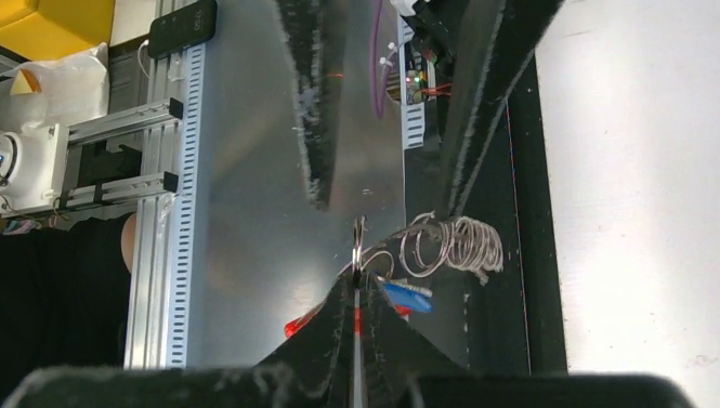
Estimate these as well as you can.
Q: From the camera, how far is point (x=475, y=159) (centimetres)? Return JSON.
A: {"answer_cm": 11.8}
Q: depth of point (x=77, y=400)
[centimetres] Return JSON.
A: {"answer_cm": 3.1}
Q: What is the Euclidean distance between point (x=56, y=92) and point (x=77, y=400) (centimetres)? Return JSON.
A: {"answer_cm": 261.5}
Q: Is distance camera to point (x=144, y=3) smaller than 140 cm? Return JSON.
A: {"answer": false}
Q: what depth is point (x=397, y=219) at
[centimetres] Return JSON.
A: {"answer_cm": 56.4}
